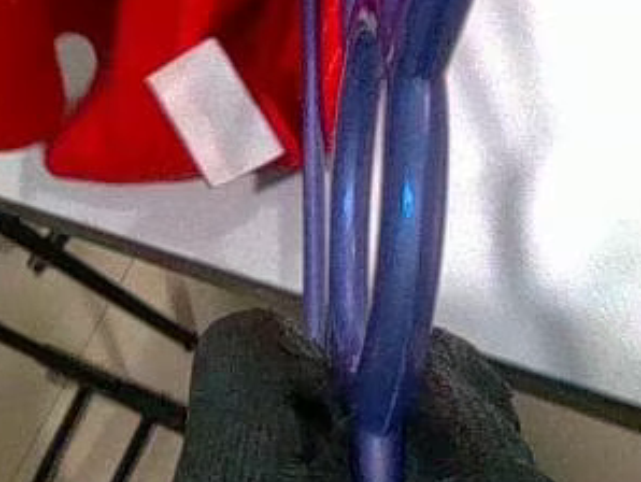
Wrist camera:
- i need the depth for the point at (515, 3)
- 0.196 metres
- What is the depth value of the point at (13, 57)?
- 0.229 metres
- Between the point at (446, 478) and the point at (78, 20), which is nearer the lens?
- The point at (446, 478)
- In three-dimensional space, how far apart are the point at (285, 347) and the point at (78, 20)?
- 0.175 metres
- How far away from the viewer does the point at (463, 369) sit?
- 0.079 metres
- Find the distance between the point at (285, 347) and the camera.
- 0.080 metres
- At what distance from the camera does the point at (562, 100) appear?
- 0.180 metres
